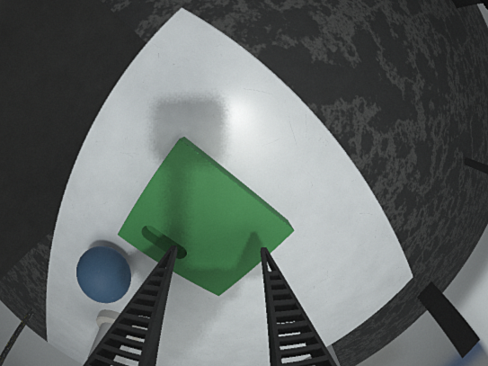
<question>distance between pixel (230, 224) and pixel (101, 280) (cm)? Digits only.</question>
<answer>14.3</answer>
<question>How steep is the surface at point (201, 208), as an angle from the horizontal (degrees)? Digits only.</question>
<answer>0</answer>
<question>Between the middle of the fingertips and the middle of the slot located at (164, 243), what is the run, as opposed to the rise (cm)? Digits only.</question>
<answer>5.7</answer>
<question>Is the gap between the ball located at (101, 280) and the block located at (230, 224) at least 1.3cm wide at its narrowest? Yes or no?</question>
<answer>Yes</answer>
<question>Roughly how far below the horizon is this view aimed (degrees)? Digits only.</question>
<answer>71</answer>
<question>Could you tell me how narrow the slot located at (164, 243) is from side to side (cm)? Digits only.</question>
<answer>1.8</answer>
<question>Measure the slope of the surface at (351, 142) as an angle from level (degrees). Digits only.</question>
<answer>0</answer>
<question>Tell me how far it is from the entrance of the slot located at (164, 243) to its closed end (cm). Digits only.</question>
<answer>1.5</answer>
